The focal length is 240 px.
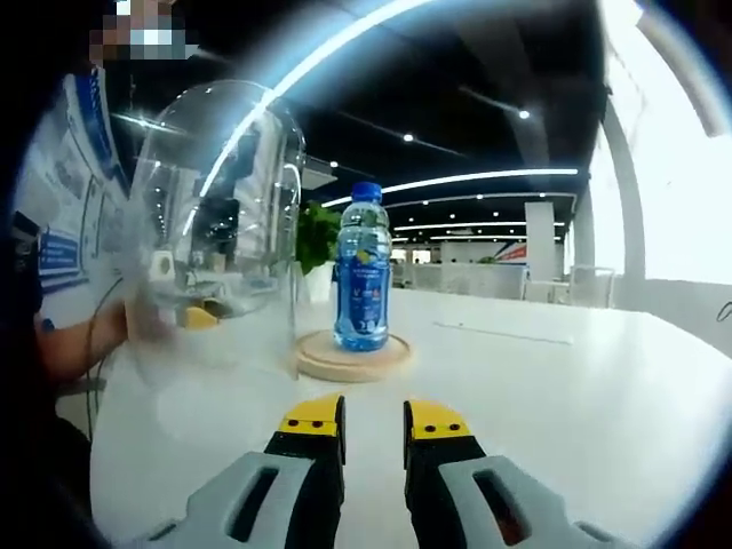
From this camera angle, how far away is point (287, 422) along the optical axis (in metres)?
0.075

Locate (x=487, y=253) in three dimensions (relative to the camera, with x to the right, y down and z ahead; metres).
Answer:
(2.329, -0.571, 4.640)

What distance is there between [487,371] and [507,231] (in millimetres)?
5153

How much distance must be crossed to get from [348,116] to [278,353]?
3.168m

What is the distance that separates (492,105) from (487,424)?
10.375 ft

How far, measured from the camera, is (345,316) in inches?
11.37

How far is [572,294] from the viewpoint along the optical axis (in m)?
1.539

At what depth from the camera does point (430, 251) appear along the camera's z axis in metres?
4.894

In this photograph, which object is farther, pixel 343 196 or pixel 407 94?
pixel 343 196

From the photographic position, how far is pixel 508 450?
117 millimetres

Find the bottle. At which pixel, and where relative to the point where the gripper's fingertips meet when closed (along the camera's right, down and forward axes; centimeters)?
(361, 275), offset (-2.7, -6.2, 14.7)

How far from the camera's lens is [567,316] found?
54.5 centimetres

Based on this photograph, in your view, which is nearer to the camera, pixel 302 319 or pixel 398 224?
pixel 302 319

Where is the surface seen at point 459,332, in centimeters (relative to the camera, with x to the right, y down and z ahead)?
(16.2, 10.0, 44.5)

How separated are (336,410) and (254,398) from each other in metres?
0.144

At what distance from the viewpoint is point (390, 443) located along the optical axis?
138mm

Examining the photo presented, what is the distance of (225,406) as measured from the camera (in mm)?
157

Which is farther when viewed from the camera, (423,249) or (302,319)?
(423,249)
